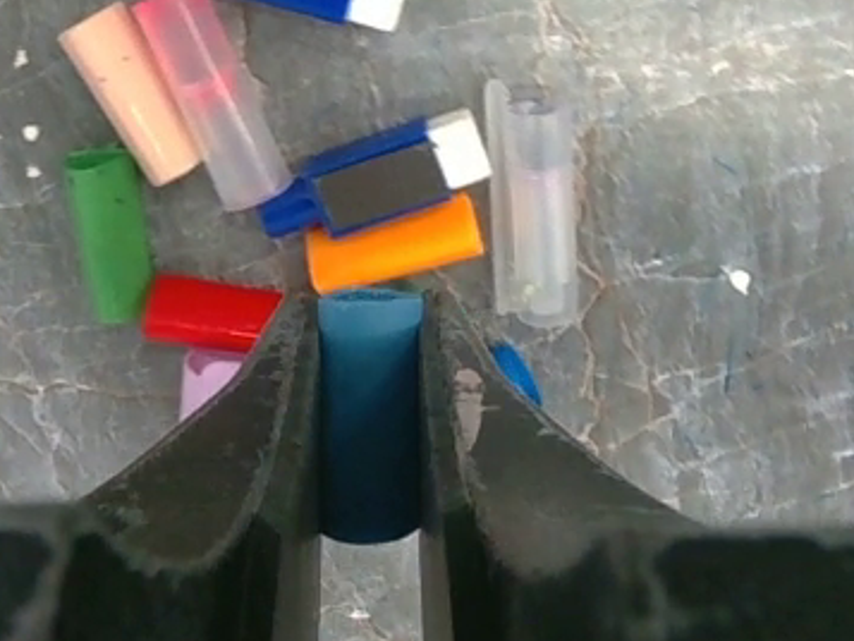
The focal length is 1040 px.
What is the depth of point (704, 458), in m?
0.205
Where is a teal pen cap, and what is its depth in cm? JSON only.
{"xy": [371, 424], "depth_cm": 12.4}
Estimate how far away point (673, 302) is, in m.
0.194
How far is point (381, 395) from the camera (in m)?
0.124
